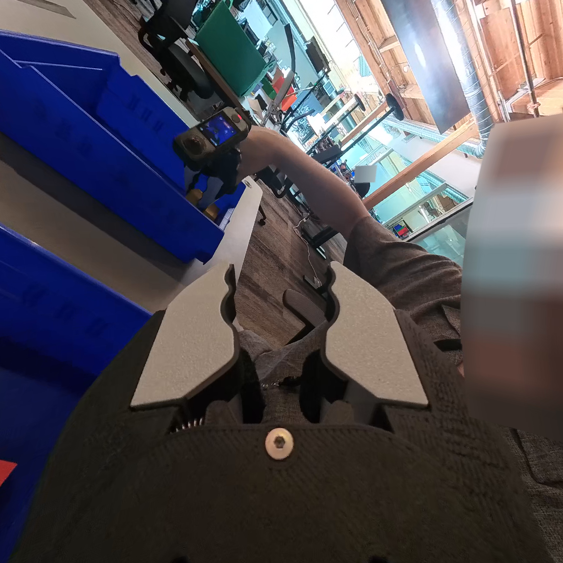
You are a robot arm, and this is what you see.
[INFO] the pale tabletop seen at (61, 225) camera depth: 10.9 inches
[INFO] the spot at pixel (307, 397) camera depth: 13.8 inches
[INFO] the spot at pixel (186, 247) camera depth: 14.5 inches
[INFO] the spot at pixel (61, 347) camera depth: 8.0 inches
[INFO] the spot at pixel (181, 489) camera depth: 1.7 inches
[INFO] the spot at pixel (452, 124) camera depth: 145.0 inches
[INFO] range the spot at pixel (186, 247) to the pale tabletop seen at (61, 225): 5.6 inches
